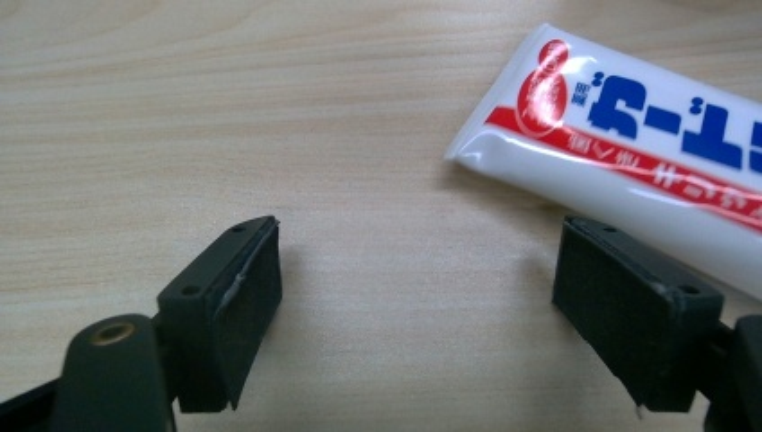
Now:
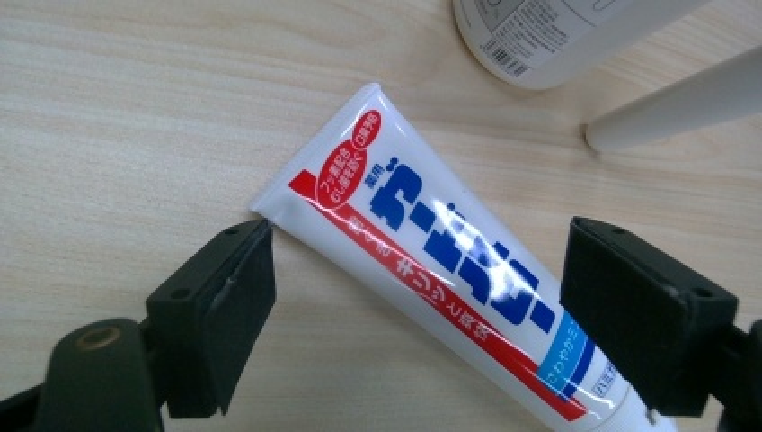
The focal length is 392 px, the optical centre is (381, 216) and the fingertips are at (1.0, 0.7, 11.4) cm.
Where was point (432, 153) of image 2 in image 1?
[641, 62]
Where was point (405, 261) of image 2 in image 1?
[664, 167]
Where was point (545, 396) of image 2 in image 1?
out of view
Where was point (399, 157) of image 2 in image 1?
[604, 70]
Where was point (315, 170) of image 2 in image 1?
[510, 103]
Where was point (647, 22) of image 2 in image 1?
out of view
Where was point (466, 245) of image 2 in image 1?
[743, 136]
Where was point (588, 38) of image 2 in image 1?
out of view
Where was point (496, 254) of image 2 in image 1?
out of view
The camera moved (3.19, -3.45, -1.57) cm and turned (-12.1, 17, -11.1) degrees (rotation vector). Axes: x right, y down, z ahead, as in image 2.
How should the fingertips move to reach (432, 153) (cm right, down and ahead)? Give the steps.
Match in image 1: (641, 62)
Lens distortion: small
Corrected for the turn = (641, 62) rotated by (12.1, -17, 11.1) degrees = (542, 31)
Disparity in y = 31 - 153 = -122 px
Pixels from centre = 31 - 216 = -185 px
Depth = (focal length * move down - pixels from centre * move ahead) / disparity = (392 * (-3.45) - (-185) * (-1.57)) / (-122) = (-1352.4 - 290.45) / (-122) = -1642.85 / (-122) = 13.5 cm
Right of the camera = (x - centre x) * depth / focal length = (432 - 381) * 13.5 / 392 = 1.8 cm
Down from the camera = (y - centre y) * depth / focal length = (153 - 216) * 13.5 / 392 = -2.2 cm
From the fingertips = (right, down, depth) - fingertips = (1.8, -2.2, 13.5) - (1.0, 0.7, 11.4) = (0.8, -2.9, 2.1) cm
If I closed now, would that point be between the fingertips? no
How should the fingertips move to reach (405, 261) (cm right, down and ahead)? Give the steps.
Match in image 1: (664, 167)
Lens distortion: small
Corrected for the turn = (664, 167) rotated by (12.1, -17, 11.1) degrees = (532, 133)
Disparity in y = 133 - 261 = -128 px
Pixels from centre = 133 - 216 = -83 px
Depth = (focal length * move down - pixels from centre * move ahead) / disparity = (392 * (-3.45) - (-83) * (-1.57)) / (-128) = (-1352.4 - 130.31) / (-128) = -1482.71 / (-128) = 11.6 cm
Right of the camera = (x - centre x) * depth / focal length = (405 - 381) * 11.6 / 392 = 0.7 cm
Down from the camera = (y - centre y) * depth / focal length = (261 - 216) * 11.6 / 392 = 1.3 cm
From the fingertips = (right, down, depth) - fingertips = (0.7, 1.3, 11.6) - (1.0, 0.7, 11.4) = (-0.3, 0.6, 0.2) cm
If I closed now, would that point be between the fingertips? yes
